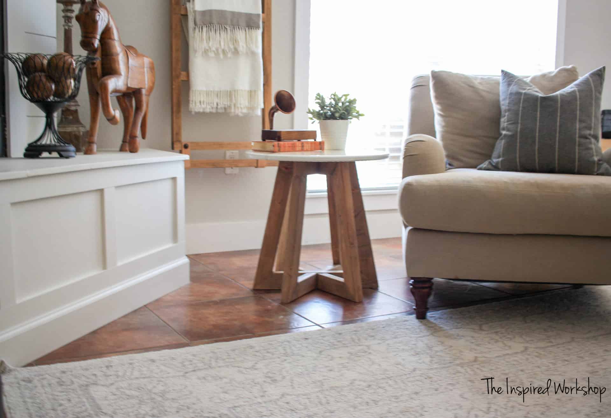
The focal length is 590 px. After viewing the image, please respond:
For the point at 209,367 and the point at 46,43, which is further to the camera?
the point at 46,43

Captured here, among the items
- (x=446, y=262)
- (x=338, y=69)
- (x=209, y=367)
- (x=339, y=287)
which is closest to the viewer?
(x=209, y=367)

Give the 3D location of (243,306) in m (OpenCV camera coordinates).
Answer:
(-0.22, 0.35, 2.12)

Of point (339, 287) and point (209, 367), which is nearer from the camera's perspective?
point (209, 367)

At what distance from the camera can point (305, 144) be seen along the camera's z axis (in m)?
2.31

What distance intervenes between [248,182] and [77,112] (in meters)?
0.98

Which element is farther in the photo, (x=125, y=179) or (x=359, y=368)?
(x=125, y=179)

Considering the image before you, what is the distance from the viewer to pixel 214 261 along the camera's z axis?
2.85 m

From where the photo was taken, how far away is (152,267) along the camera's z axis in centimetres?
223

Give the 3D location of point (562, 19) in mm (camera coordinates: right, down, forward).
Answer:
(1665, -1230, 3811)

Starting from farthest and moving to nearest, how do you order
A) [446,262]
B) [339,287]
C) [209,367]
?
1. [339,287]
2. [446,262]
3. [209,367]

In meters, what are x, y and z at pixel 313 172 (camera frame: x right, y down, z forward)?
(0.03, -0.14, 2.18)

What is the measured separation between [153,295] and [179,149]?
875 millimetres

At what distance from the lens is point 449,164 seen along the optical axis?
245 centimetres

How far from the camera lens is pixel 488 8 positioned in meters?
3.77

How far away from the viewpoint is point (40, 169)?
163 centimetres

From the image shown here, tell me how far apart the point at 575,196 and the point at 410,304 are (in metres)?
0.69

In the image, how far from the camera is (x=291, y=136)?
7.54ft

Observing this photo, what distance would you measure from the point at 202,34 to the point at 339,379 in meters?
1.84

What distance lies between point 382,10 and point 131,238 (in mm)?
2162

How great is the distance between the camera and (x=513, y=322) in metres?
1.96

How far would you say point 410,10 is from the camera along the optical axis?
3.56 metres

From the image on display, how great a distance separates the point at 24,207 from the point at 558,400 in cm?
146
